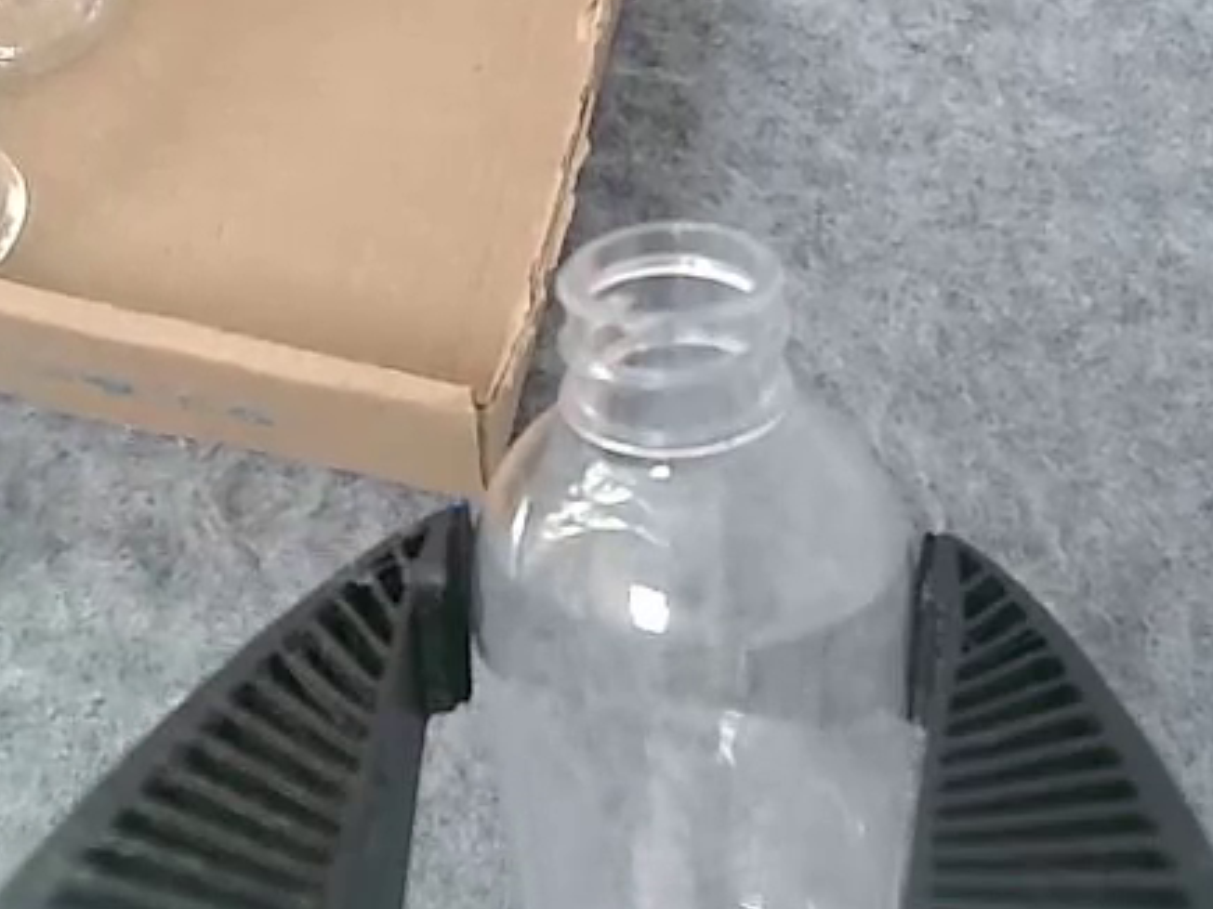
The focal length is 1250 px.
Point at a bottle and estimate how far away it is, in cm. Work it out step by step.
Location: (692, 536)
Edges: (478, 624), (904, 624)
Size in the image = 904 - 478 = 426 px
Real size ≈ 4.5 cm
Distance from the camera = focal length · real size / size in the image = 1250 · 4.5 / 426 = 13.2 cm
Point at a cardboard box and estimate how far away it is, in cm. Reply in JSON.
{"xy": [302, 177], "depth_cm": 27.6}
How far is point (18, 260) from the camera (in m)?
0.263
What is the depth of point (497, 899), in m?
0.218
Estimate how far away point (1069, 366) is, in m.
0.264
